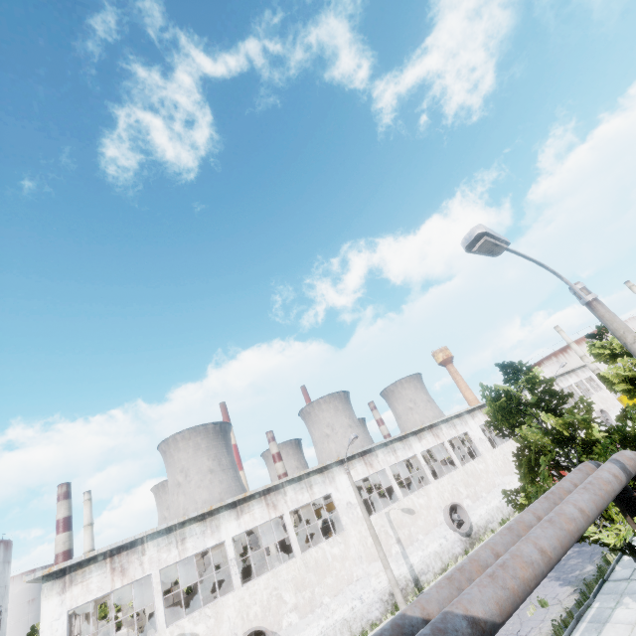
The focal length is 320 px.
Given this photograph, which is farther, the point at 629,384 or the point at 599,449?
the point at 629,384

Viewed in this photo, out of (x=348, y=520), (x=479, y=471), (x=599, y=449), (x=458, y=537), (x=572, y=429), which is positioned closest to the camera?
(x=599, y=449)

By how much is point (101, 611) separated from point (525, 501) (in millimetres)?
42969

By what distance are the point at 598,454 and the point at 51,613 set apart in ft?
81.3

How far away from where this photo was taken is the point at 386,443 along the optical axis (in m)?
29.0

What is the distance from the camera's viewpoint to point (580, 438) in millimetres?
11289

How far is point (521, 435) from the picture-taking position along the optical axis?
12.9m

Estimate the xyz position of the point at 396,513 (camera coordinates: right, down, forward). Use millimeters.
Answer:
(6221, 15572, 25359)

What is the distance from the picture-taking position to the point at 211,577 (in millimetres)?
38562

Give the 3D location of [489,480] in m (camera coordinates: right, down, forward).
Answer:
(16.80, 15.93, 31.17)

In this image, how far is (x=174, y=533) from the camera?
1909cm

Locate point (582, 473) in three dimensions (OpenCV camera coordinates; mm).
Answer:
(7704, 4524, 9250)

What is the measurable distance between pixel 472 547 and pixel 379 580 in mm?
9569

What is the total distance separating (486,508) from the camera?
29.1m

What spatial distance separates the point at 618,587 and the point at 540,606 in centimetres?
331

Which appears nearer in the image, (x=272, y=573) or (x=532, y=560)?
(x=532, y=560)

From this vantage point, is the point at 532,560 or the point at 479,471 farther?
the point at 479,471

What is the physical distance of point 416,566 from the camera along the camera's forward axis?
23.5 meters

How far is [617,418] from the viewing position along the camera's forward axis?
1988cm

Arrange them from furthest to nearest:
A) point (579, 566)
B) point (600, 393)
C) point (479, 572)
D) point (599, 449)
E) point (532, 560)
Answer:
point (600, 393), point (579, 566), point (599, 449), point (479, 572), point (532, 560)

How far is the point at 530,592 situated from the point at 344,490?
70.3ft

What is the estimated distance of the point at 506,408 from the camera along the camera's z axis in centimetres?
1272

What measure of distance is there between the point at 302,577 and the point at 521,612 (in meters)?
12.1
